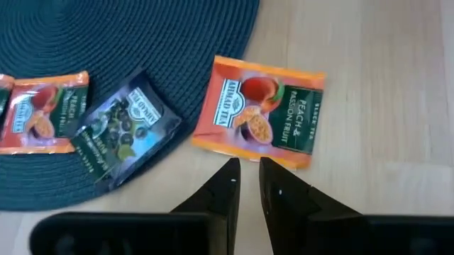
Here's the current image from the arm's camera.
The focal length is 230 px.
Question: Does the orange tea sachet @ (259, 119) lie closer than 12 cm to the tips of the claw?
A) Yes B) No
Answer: A)

